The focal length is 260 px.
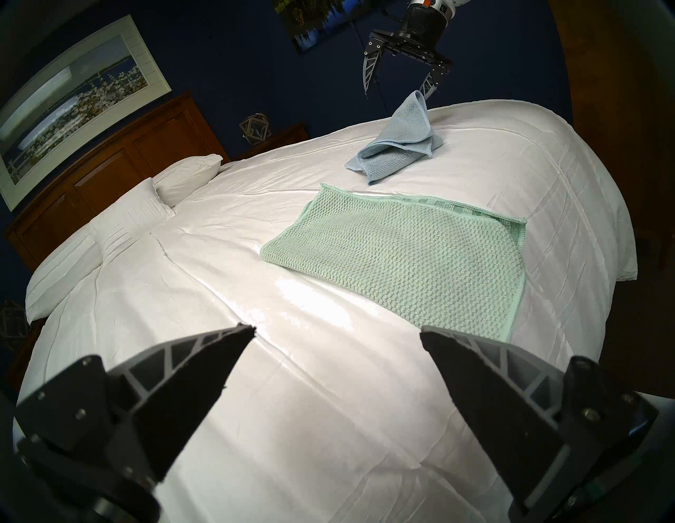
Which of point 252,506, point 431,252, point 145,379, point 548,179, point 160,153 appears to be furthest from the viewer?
point 160,153

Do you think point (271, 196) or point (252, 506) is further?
point (271, 196)

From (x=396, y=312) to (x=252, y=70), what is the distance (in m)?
2.24

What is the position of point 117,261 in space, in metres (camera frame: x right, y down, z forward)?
(-0.747, 0.007, 0.786)

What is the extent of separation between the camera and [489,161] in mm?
308

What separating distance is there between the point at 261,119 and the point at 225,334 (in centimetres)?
217.5

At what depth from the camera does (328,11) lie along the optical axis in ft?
3.85

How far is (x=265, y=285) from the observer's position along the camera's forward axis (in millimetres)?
281

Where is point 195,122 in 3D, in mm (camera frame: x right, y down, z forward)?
(-1025, -1005, 1722)

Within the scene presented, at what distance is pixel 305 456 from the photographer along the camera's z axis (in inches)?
5.82

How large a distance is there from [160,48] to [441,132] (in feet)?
7.23

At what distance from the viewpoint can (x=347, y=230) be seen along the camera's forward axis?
29.1cm

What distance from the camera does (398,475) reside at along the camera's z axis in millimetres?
145

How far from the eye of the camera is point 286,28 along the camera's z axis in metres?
1.38

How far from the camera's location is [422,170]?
0.34 m

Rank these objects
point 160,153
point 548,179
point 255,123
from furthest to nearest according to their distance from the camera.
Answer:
point 255,123
point 160,153
point 548,179

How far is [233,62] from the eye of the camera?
1750 millimetres

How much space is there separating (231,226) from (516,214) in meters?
0.46

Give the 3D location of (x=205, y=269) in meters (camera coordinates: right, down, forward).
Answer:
(-0.198, 0.014, 0.381)

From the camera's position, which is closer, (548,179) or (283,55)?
(548,179)

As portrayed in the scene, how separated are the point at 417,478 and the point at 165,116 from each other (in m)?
2.22

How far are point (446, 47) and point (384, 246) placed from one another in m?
1.30

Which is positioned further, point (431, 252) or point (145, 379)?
point (431, 252)
